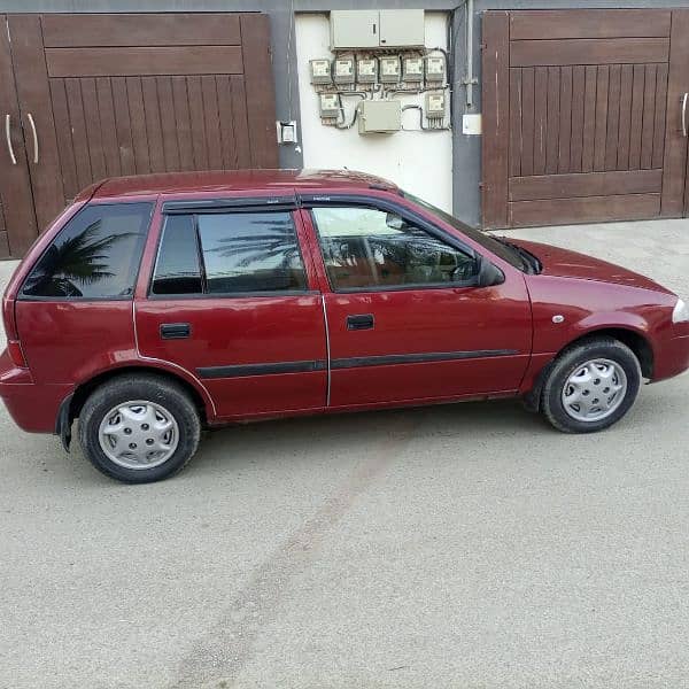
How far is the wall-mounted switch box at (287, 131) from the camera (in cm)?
889.1
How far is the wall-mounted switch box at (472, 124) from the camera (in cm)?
928.9
